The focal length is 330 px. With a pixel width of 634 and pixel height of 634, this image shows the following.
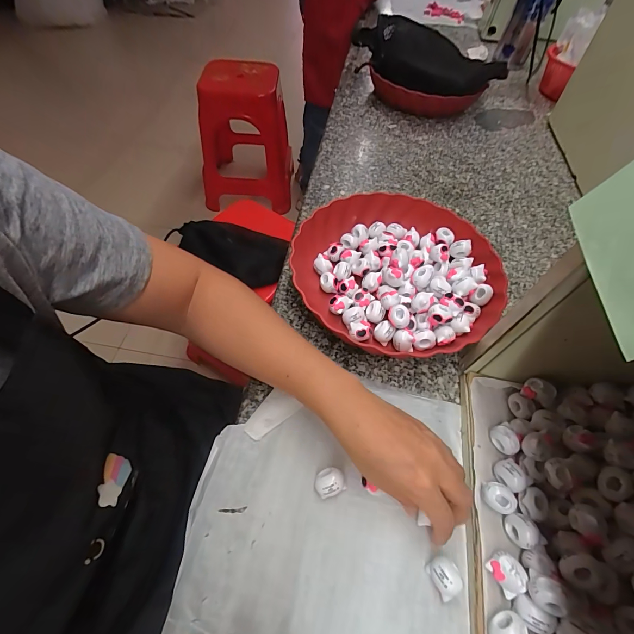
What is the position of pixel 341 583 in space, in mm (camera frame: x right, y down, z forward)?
(19, 204, 249)

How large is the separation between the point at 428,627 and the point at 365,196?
44.9cm

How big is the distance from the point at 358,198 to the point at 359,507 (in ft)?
1.21

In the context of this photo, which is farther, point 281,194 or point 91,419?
point 281,194

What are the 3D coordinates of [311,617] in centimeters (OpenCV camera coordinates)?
(-0.4, 22.1, 23.8)

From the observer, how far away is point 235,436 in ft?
1.02

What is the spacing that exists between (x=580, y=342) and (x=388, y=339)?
0.17 meters

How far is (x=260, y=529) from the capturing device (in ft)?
0.88

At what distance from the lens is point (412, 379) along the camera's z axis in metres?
0.36

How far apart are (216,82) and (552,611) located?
5.692 ft

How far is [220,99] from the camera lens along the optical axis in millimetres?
1346

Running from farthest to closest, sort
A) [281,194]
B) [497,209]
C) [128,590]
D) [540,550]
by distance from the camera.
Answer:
[281,194], [497,209], [128,590], [540,550]

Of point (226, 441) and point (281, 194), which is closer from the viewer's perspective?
point (226, 441)

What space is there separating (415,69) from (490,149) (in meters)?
0.22

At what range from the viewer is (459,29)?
1.04 metres

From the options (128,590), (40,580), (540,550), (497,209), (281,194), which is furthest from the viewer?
(281,194)

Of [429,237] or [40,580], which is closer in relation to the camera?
[40,580]

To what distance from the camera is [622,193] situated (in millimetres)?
167

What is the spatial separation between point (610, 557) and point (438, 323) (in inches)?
8.79

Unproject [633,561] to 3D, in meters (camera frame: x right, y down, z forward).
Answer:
(0.218, 0.168, 0.226)

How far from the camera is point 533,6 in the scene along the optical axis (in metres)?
0.75

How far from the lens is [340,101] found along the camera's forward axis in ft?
2.39

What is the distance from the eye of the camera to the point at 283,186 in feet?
5.54
